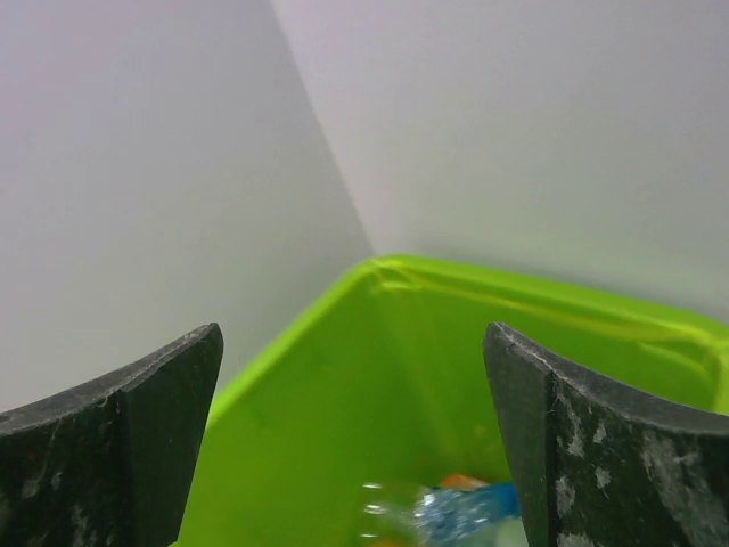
[request] Are the jaws located right of the bottle in this frame? Return a boolean.
[reply] False
[request] Does the bin located at 368,392 need to move down or up in the image so that it reaches the bottle?
[reply] Down.
[request] If the gripper moves 1 centimeter forward, will its fingertips undershoot the bottle? Return a boolean.
[reply] True
